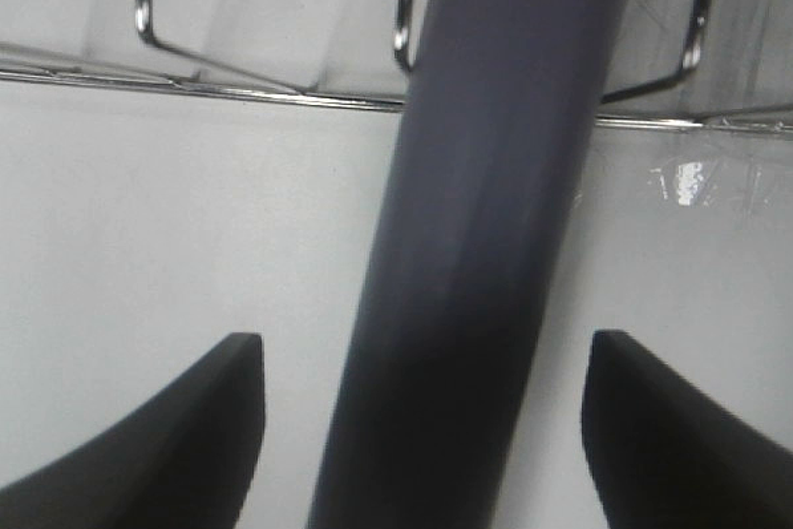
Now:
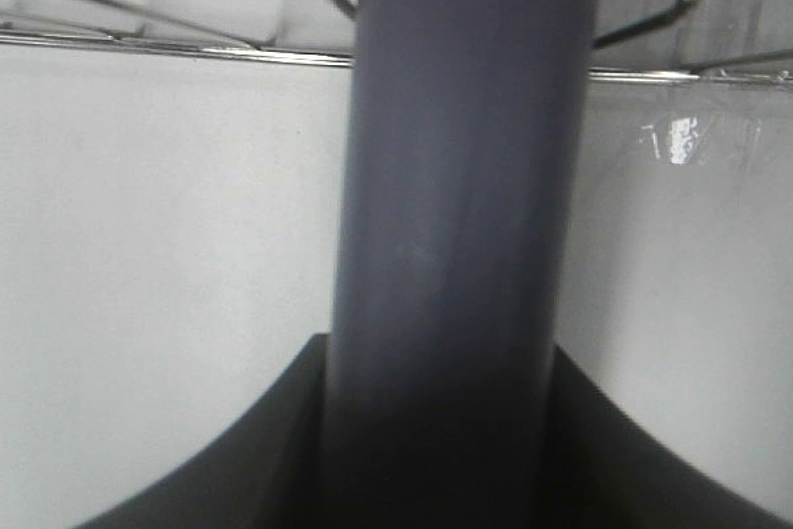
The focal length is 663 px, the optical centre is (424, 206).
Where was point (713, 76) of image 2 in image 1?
[716, 124]
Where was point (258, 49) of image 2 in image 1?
[302, 94]
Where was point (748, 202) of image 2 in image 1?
[750, 241]
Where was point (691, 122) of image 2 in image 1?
[696, 167]
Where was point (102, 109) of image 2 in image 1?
[158, 146]
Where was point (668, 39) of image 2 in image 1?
[674, 95]
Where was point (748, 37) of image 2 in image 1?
[747, 91]
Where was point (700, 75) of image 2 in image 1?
[704, 123]
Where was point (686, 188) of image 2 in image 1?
[691, 227]
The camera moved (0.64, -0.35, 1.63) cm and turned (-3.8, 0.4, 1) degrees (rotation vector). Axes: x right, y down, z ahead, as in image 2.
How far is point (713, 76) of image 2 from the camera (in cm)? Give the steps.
Same point in image 1: (716, 124)
Lens distortion: small
Without the rotation = (716, 124) rotated by (3.8, -0.4, -1) degrees = (712, 74)
Disparity in y = 74 - 76 = -2 px, too small to triangulate
Depth by eye ≈ 18.3 cm
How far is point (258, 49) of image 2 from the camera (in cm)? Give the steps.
Same point in image 1: (302, 94)
Lens distortion: small
Without the rotation = (302, 94) rotated by (3.8, -0.4, -1) degrees = (293, 50)
Disparity in x = 293 - 258 = 35 px
Pixels from centre = 293 - 424 = -131 px
Depth = (focal length * move right - pixels from centre * move ahead) / disparity = (663 * 0.64 - (-131) * 1.63) / 35 = (424.32 - (-213.53)) / 35 = 637.85 / 35 = 18.2 cm
